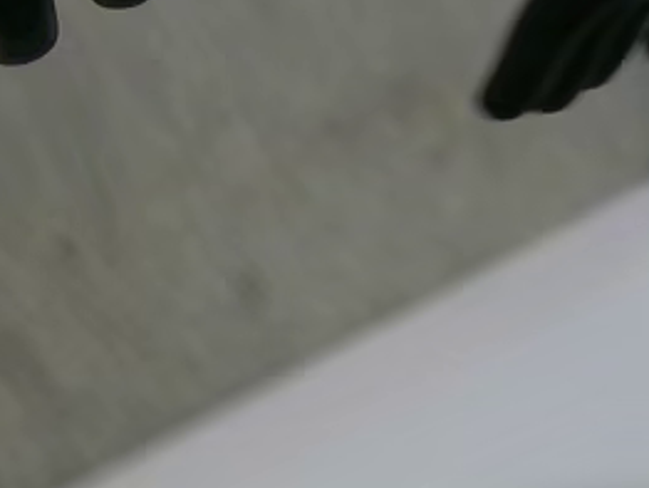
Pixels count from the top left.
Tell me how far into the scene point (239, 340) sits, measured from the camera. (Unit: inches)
28.1 inches
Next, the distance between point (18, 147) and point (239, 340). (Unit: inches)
8.1 inches
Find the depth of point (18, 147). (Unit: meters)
0.640 meters
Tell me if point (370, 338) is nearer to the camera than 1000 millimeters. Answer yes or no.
Yes
